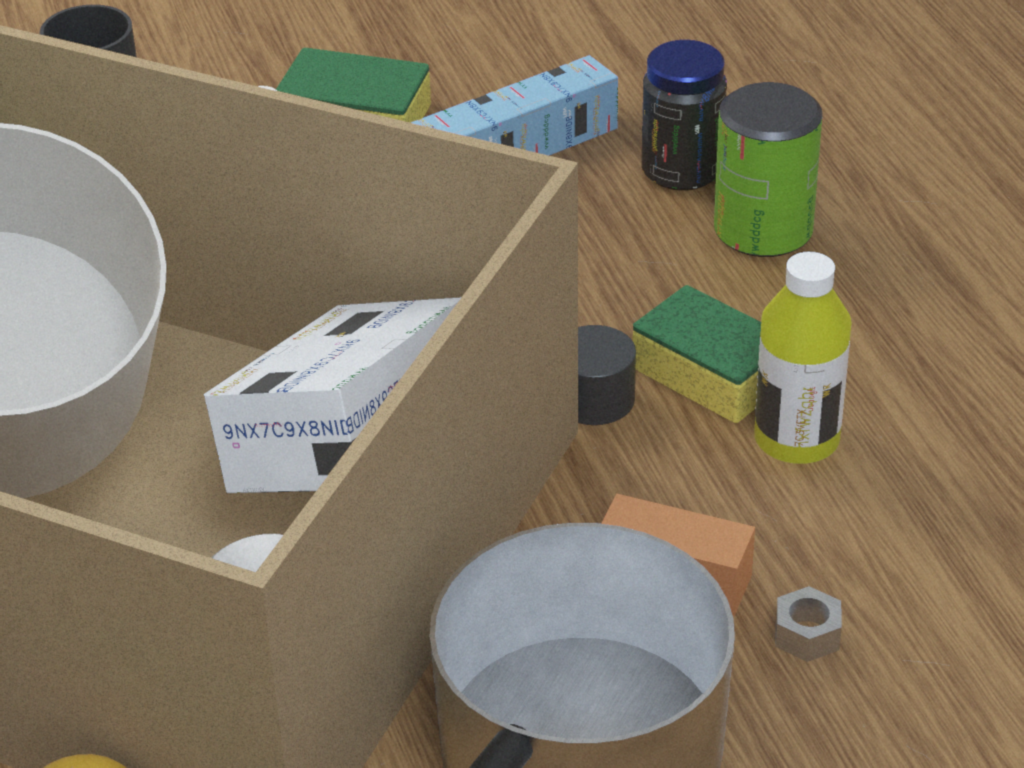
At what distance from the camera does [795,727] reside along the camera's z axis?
136.0 cm

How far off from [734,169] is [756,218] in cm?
4.1

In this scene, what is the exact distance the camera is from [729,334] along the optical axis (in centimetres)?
157.8

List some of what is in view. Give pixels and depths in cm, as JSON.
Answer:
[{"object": "bottle", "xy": [802, 364], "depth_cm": 148.2}, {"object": "can", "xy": [767, 168], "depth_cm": 165.5}]

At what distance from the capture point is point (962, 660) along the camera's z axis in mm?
1398

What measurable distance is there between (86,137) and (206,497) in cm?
26.5

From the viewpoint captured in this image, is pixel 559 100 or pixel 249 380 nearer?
pixel 249 380

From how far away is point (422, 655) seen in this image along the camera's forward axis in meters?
1.39

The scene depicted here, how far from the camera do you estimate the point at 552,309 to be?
1450 millimetres

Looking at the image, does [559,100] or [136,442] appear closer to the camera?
[136,442]

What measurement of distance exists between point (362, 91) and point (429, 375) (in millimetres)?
590

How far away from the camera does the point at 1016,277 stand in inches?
66.41

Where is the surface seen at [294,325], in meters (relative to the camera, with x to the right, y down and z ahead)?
(-0.150, -0.040, 1.605)

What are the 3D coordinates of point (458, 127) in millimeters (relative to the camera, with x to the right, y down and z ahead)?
(-41, -195, 1762)

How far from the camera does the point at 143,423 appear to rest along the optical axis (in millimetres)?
1575

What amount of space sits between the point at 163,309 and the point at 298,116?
0.763 feet

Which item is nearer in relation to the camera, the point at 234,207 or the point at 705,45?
the point at 234,207

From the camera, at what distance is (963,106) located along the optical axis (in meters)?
1.86
